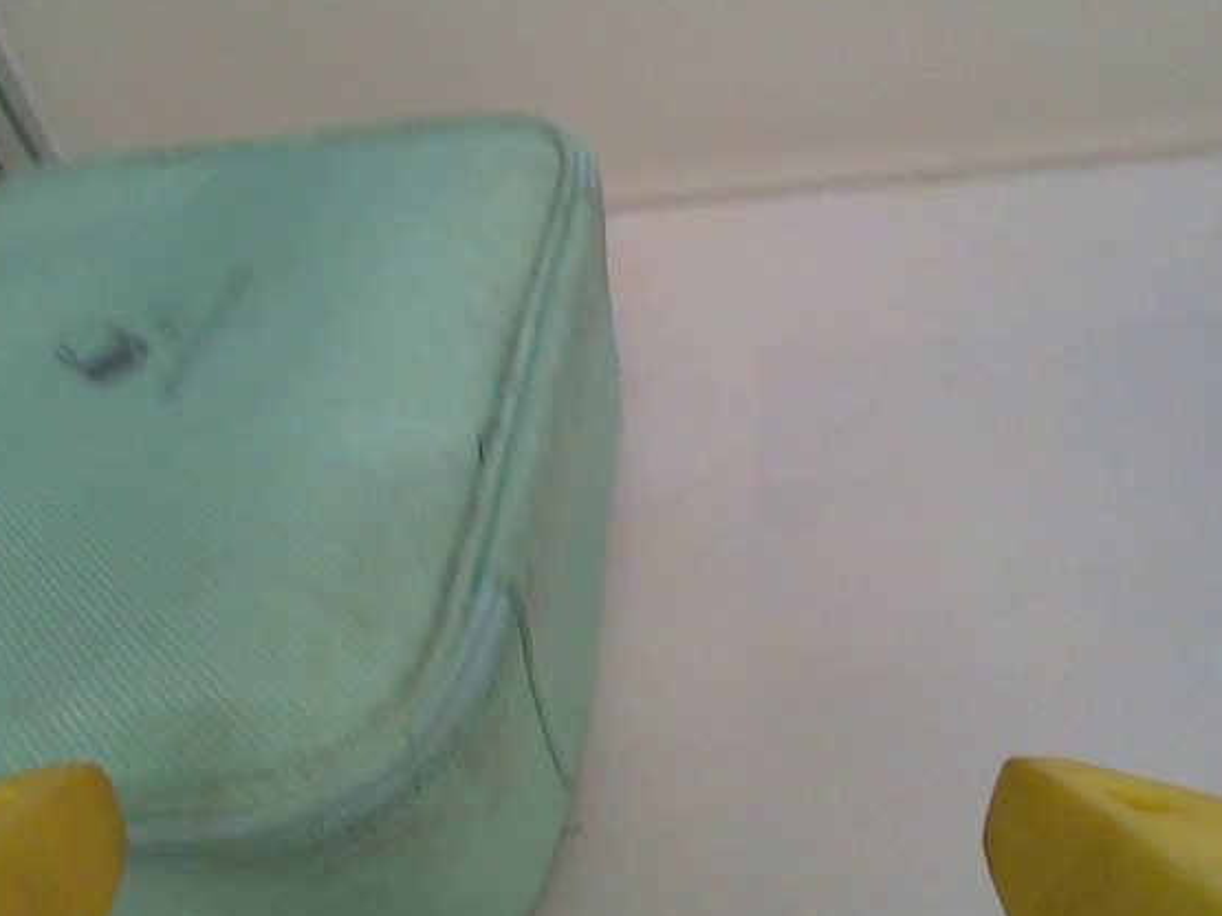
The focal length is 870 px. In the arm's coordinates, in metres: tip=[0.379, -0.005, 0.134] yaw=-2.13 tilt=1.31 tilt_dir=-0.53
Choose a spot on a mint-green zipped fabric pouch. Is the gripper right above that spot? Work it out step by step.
Mint-green zipped fabric pouch: pixel (205, 509)
Spot straight below the gripper: (577, 908)
Gap right in the image ≈ -0.073 m
Gap up in the image ≈ 0.081 m
Image right, in the arm's axes = (cos(yaw), sin(yaw)) = (cos(-2.13), sin(-2.13)) = (-0.531, -0.848)
Image up, in the arm's axes = (-sin(yaw), cos(yaw)) = (0.848, -0.531)
Move = gap right * image right + gap up * image up = -0.073 * (-0.531, -0.848) + 0.081 * (0.848, -0.531) = (0.107, 0.019) m
Target = tip + move = (0.379, -0.005) + (0.107, 0.019) = (0.486, 0.014) m
Length of the move = sqrt(0.107^2 + 0.019^2) = 0.109 m
Lined up (within 0.02 m)? 0.109 >= 0.02, so no
